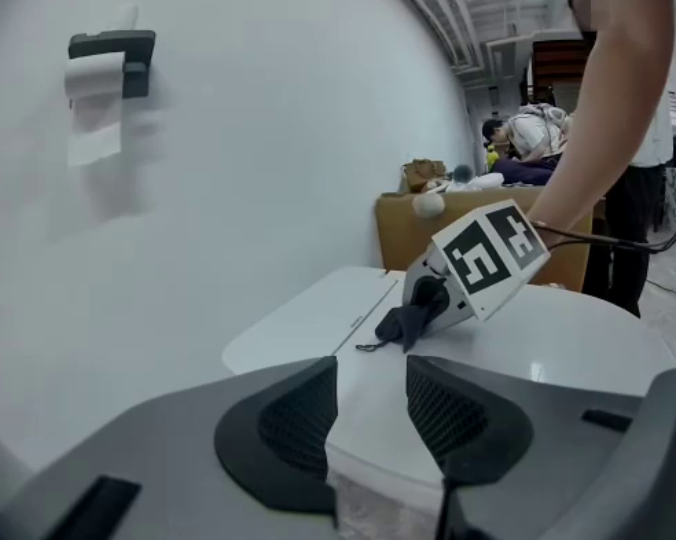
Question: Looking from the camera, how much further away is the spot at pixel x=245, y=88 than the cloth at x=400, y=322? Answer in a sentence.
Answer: The camera's distance to the spot at pixel x=245, y=88 is greater than its distance to the cloth at x=400, y=322 by 17.7 cm.

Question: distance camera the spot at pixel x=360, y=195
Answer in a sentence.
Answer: Along the camera's viewing axis, the spot at pixel x=360, y=195 is 78.7 cm out.

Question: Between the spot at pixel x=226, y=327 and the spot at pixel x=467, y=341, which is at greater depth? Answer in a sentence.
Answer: Looking at the spot at pixel x=226, y=327 and the spot at pixel x=467, y=341, the one further back is the spot at pixel x=226, y=327.

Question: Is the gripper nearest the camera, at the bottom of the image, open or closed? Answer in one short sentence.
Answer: The gripper is open.

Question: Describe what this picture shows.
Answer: A gripper's camera looks over a smooth white surface where a second gripper, with a black-and-white marker cube on it, holds a dark piece of fabric, with a paper roll on the wall and people in the background.

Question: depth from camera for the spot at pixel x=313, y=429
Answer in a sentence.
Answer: From the lens, the spot at pixel x=313, y=429 is about 8.0 cm away.

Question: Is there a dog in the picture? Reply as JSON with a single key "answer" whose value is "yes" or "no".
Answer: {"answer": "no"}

